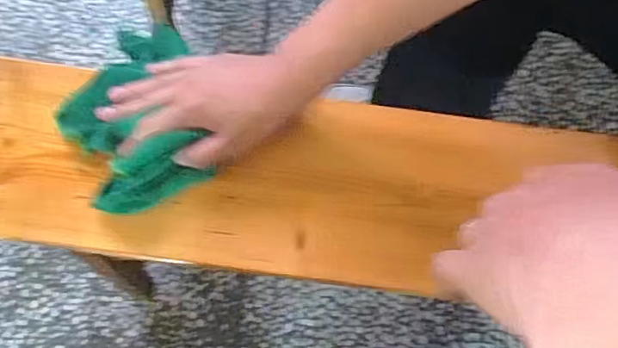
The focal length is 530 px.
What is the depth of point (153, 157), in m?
0.457
